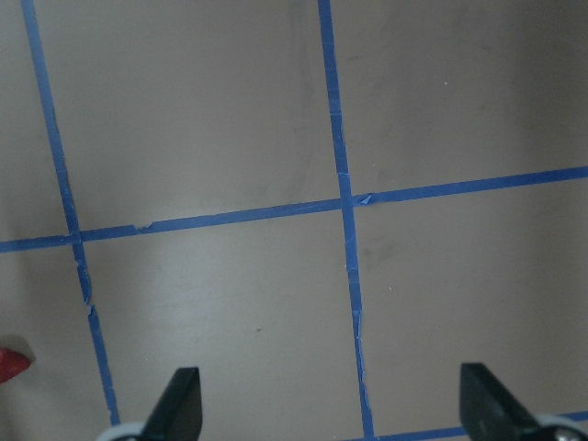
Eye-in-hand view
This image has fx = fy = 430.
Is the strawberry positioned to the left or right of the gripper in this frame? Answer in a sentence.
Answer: To reach the strawberry, the hand has to go left.
